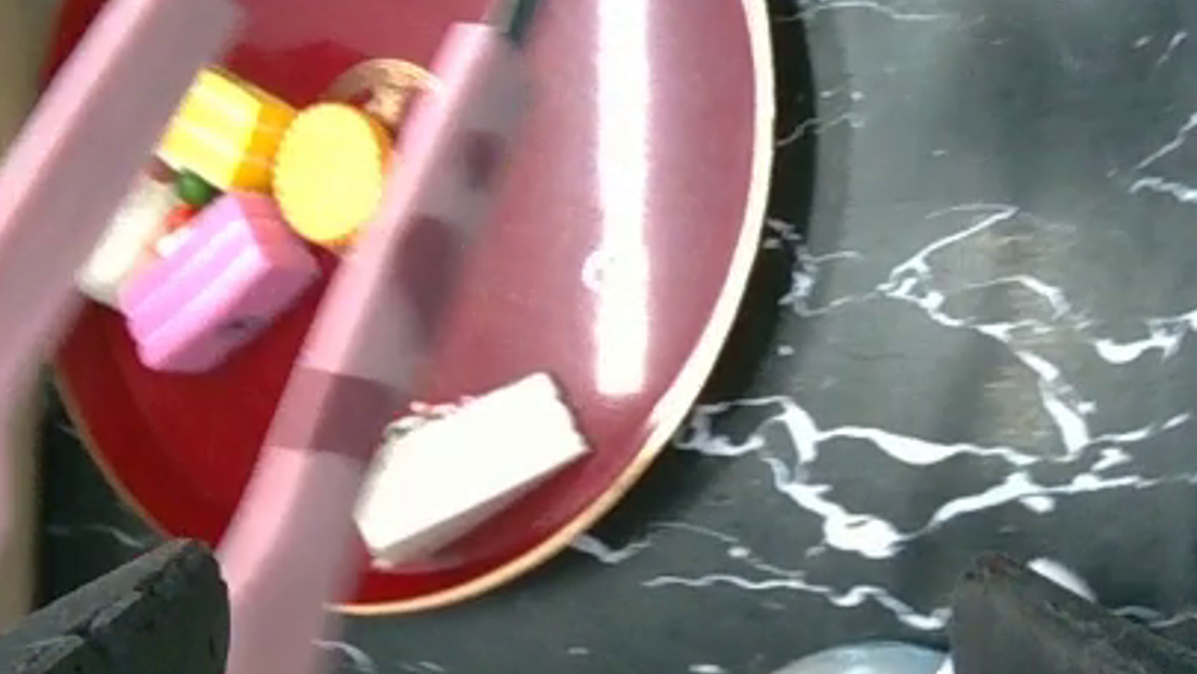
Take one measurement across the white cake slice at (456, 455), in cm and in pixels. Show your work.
Physical size ≈ 3.4 cm
Edge pixels: (438, 419), (487, 516)
Apparent size = sqrt((487 - 438)^2 + (516 - 419)^2) = 109 px
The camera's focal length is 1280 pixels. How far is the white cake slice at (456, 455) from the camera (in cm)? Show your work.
Distance from the camera = focal length * physical size / apparent size = 1280 * 3.4 / 109 = 39.9 cm
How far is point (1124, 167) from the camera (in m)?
0.33
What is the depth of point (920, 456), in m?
0.36
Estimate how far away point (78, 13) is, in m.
0.48
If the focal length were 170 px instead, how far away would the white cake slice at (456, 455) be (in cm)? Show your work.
Distance from the camera = focal length * physical size / apparent size = 170 * 3.4 / 109 = 5.3 cm
